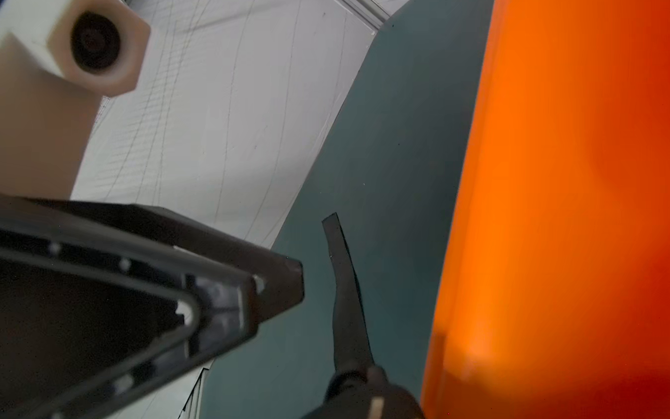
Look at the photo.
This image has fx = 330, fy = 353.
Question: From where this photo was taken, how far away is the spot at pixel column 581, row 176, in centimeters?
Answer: Close to 5.7 cm.

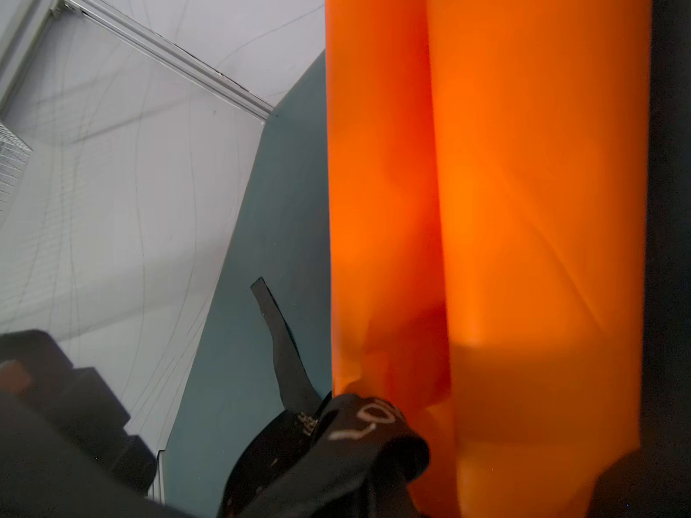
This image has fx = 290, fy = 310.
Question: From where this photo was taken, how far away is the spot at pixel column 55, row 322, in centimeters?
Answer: Close to 53.1 cm.

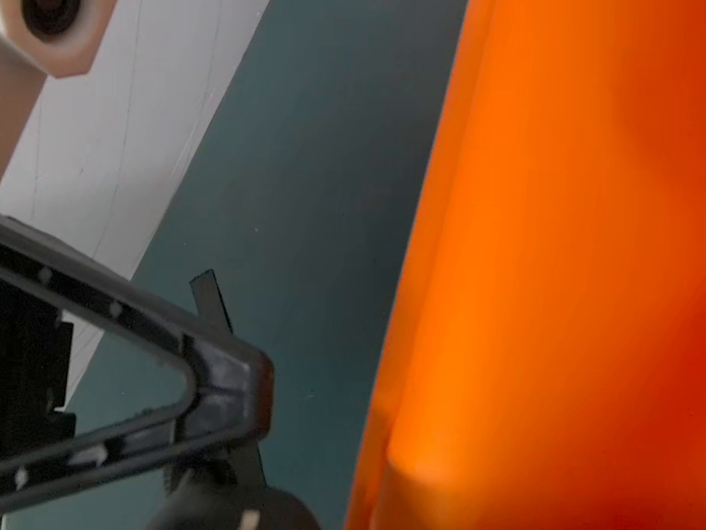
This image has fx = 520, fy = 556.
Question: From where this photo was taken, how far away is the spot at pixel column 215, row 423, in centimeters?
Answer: Close to 9.2 cm.

